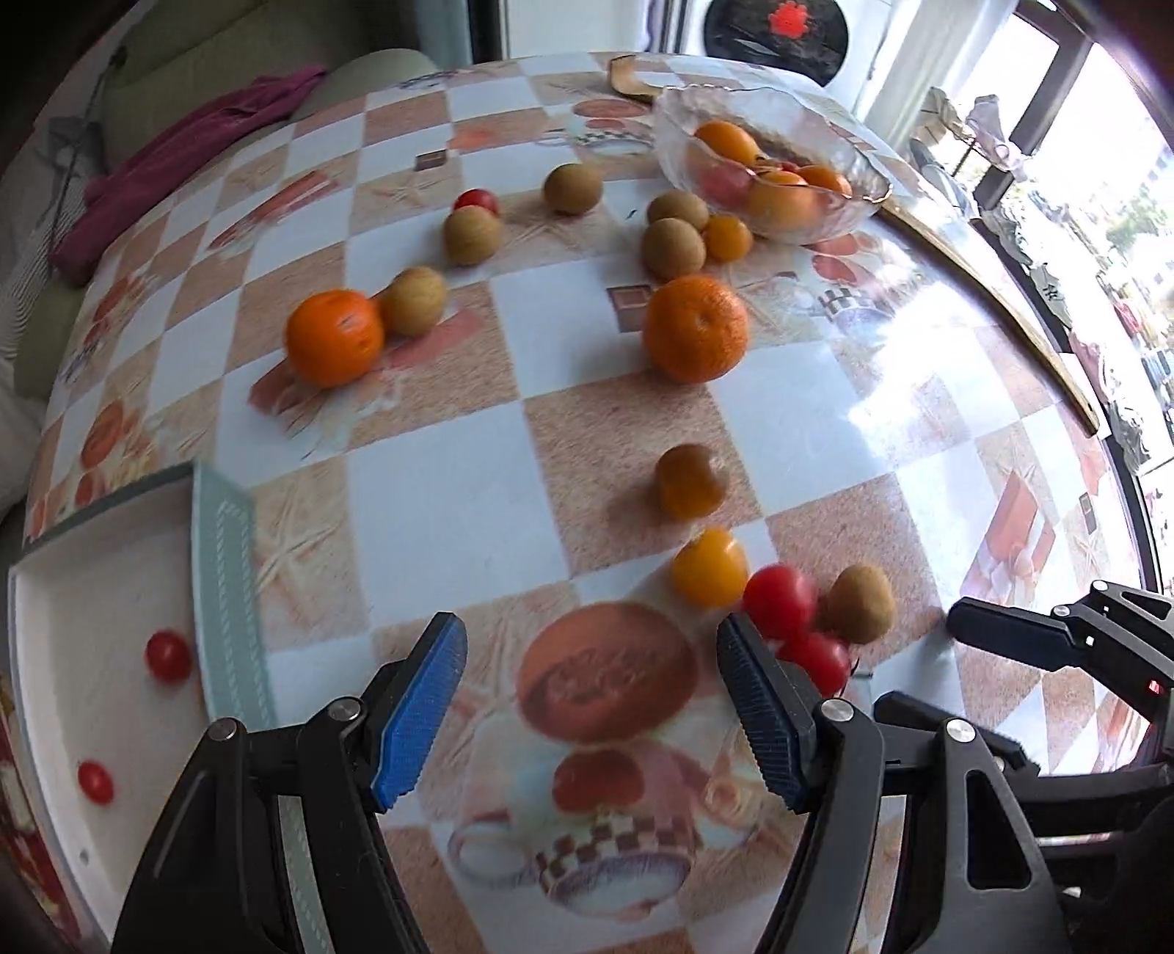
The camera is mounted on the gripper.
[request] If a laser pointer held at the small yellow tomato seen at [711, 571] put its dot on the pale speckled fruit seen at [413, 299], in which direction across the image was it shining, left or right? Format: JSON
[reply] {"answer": "left"}
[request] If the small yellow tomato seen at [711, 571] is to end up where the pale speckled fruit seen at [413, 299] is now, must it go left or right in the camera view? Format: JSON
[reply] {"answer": "left"}
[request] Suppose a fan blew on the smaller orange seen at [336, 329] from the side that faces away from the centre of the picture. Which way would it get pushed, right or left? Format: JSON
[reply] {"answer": "right"}
